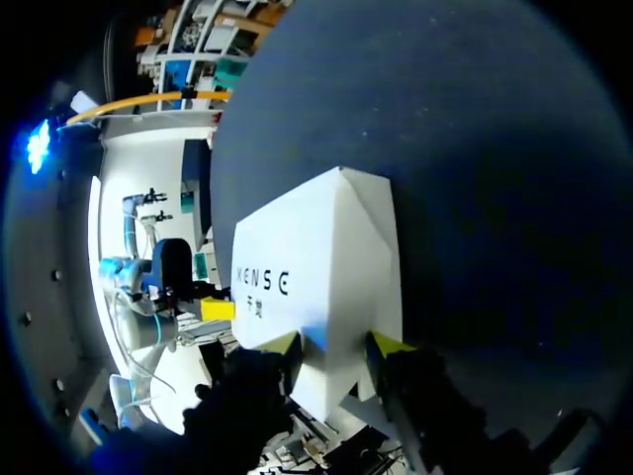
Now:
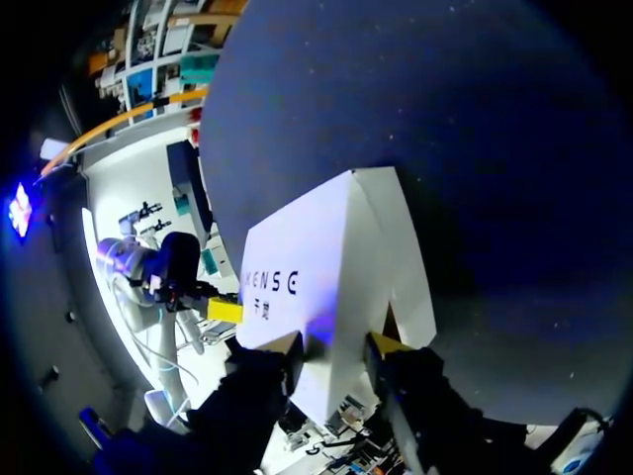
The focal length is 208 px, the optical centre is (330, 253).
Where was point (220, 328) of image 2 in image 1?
[197, 331]
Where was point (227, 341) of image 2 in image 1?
[202, 347]
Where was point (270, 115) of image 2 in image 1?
[278, 118]
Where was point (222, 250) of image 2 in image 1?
[213, 258]
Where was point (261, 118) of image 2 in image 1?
[270, 120]
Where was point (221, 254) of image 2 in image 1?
[212, 262]
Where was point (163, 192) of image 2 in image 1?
[171, 184]
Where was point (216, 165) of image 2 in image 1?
[224, 165]
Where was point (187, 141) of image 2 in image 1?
[205, 140]
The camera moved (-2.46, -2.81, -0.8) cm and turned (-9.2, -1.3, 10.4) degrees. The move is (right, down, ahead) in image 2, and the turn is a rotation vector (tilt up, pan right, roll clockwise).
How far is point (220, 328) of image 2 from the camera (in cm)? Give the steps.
In image 1: (197, 331)
Lens distortion: too large to triangulate
Depth ~ 158.5 cm
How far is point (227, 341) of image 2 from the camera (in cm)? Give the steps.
In image 1: (202, 347)
Lens distortion: too large to triangulate
Depth ~ 166.8 cm
